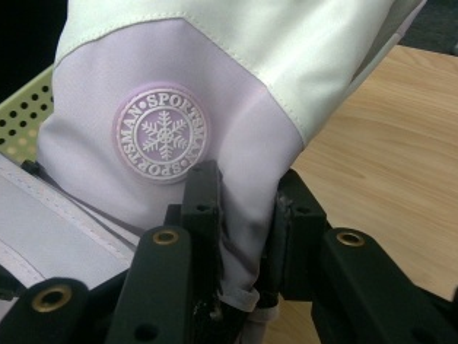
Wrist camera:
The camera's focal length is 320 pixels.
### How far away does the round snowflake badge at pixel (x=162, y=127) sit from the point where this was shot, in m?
The round snowflake badge at pixel (x=162, y=127) sits about 0.090 m away.

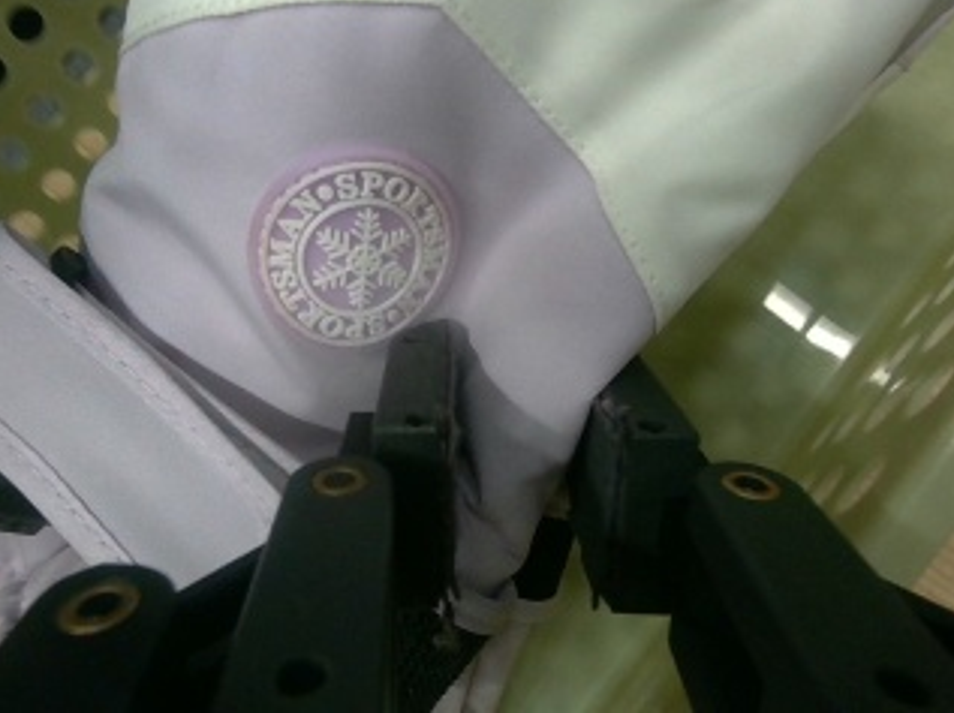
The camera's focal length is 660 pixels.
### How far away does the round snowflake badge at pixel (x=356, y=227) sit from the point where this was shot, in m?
The round snowflake badge at pixel (x=356, y=227) sits about 0.089 m away.

